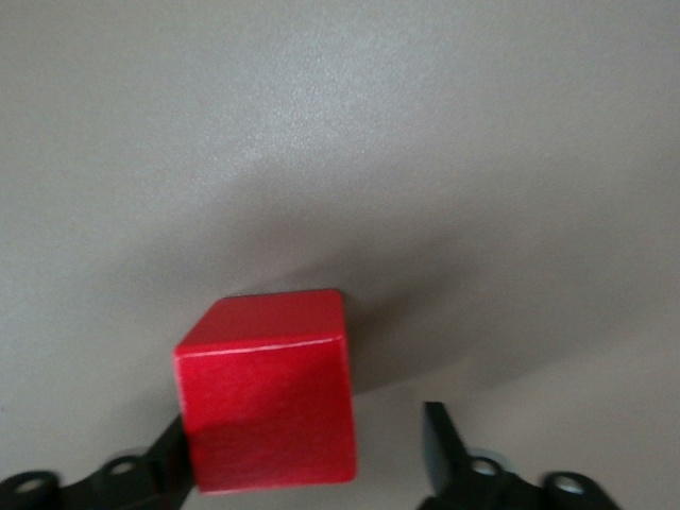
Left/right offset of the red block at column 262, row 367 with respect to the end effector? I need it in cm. 1.2 cm left
